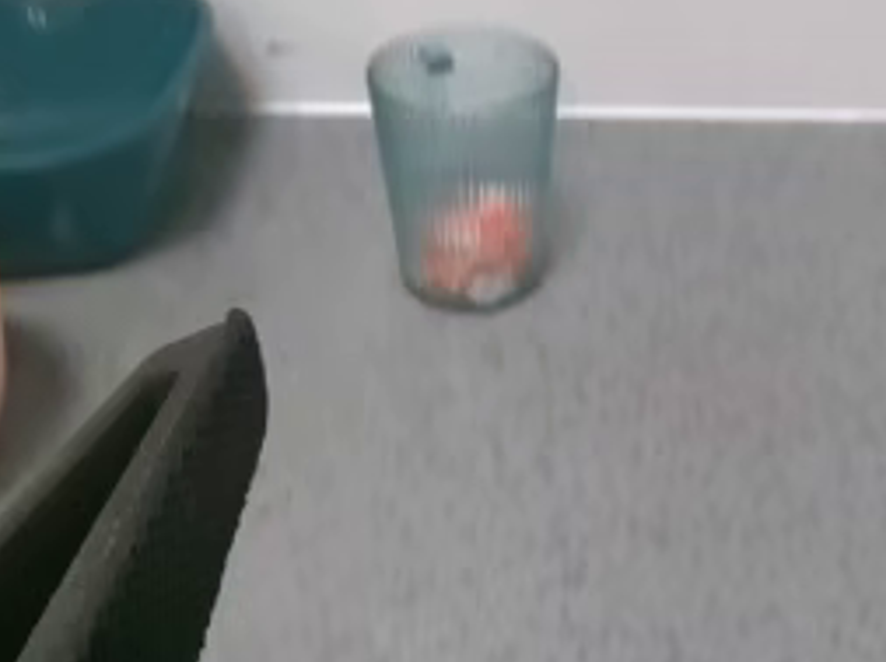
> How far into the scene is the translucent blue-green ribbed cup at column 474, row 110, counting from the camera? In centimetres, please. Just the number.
47.2
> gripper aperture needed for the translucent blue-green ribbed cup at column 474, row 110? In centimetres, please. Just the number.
7.2
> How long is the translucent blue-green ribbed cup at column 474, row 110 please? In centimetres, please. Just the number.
13.1
